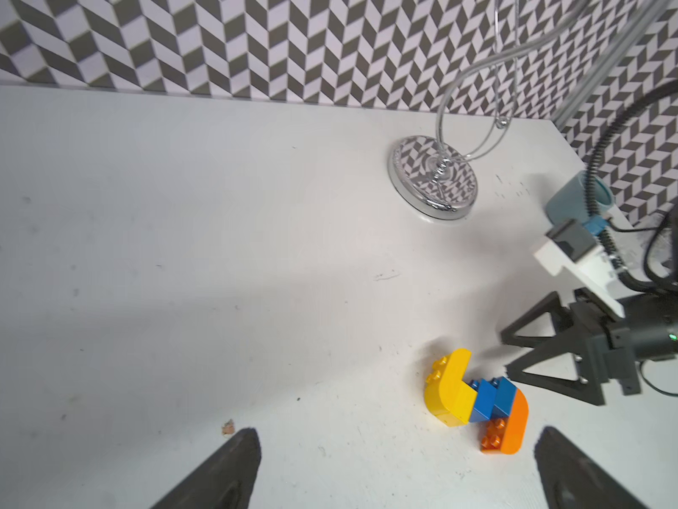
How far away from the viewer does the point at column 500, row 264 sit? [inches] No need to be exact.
15 in
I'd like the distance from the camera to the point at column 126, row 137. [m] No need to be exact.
0.37 m
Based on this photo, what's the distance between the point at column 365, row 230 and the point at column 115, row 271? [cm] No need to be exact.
25 cm
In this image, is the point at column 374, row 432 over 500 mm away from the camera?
nope
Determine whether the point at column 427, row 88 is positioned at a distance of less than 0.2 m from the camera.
nope
